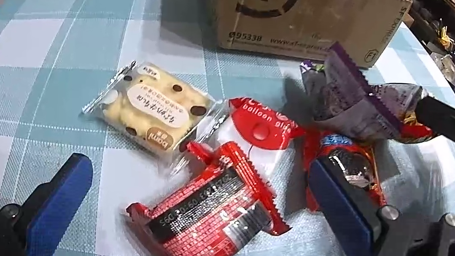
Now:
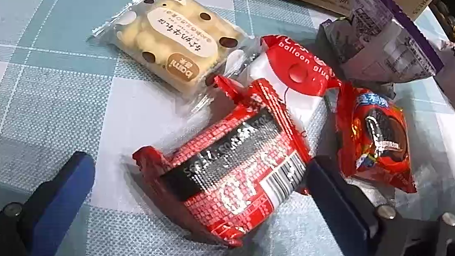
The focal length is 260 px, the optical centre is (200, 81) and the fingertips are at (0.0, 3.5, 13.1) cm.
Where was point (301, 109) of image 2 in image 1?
[265, 163]
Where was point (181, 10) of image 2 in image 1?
[155, 85]
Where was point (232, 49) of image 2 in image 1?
[202, 116]
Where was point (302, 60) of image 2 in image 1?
[264, 119]
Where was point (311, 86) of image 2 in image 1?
[273, 141]
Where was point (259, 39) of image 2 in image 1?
[227, 101]
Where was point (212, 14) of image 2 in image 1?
[183, 85]
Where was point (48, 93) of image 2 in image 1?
[51, 164]
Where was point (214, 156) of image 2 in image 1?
[187, 208]
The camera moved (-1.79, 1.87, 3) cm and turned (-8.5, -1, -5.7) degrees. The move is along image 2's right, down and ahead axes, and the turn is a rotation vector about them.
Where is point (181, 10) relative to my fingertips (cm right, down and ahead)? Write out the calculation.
Same point in image 1: (155, 85)
Lens distortion: small
Without the rotation = (155, 85) rotated by (8.5, 1, 5.7) degrees = (161, 42)
Shift in y = 42 - 10 = 32 px
Pixels from centre = 42 - 81 = -39 px
Depth = (focal length * move down - pixels from centre * move ahead) / shift = (260 * 1.87 - (-39) * 3) / 32 = (486.2 - (-117)) / 32 = 603.2 / 32 = 18.9 cm
Right of the camera = (x - centre x) * depth / focal length = (181 - 200) * 18.9 / 260 = -1.4 cm
Down from the camera = (y - centre y) * depth / focal length = (10 - 81) * 18.9 / 260 = -5.2 cm
Offset = (right, down, depth) - fingertips = (-1.4, -5.2, 18.9) - (0.0, 3.5, 13.1) = (-1.4, -8.7, 5.8) cm
Between the fingers? no
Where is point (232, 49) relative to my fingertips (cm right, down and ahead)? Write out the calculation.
Same point in image 1: (202, 116)
Lens distortion: small
Without the rotation = (202, 116) rotated by (8.5, 1, 5.7) degrees = (205, 78)
Shift in y = 78 - 49 = 29 px
Pixels from centre = 78 - 81 = -3 px
Depth = (focal length * move down - pixels from centre * move ahead) / shift = (260 * 1.87 - (-3) * 3) / 29 = (486.2 - (-9)) / 29 = 495.2 / 29 = 17.1 cm
Right of the camera = (x - centre x) * depth / focal length = (232 - 200) * 17.1 / 260 = 2.1 cm
Down from the camera = (y - centre y) * depth / focal length = (49 - 81) * 17.1 / 260 = -2.1 cm
Offset = (right, down, depth) - fingertips = (2.1, -2.1, 17.1) - (0.0, 3.5, 13.1) = (2.1, -5.6, 4.0) cm
Between the fingers? no
